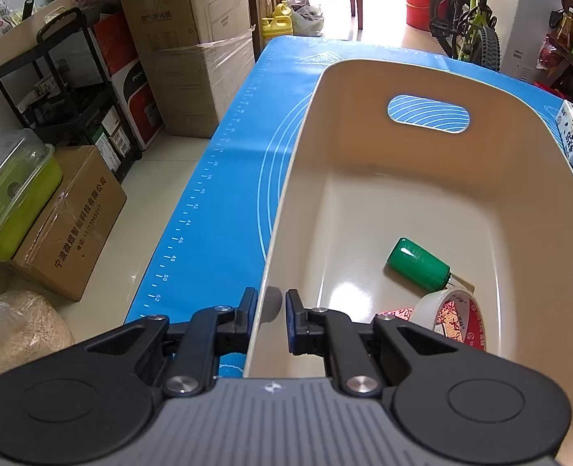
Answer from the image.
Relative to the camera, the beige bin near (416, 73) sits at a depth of 21.7 cm.
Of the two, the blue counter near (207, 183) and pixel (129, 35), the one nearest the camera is the blue counter near (207, 183).
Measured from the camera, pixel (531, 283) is 18.7 cm away.
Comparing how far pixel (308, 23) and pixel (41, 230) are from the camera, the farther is pixel (308, 23).
